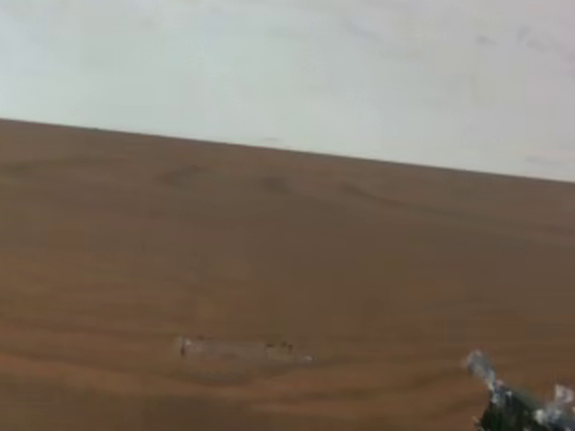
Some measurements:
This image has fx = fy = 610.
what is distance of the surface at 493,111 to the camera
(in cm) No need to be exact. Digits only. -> 65
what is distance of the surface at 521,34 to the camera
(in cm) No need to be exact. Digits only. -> 62
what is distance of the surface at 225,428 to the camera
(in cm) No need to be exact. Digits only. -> 31
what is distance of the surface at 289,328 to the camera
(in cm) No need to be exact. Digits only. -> 39
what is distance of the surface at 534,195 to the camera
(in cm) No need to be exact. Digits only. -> 66
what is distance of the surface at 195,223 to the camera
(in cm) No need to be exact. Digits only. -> 48
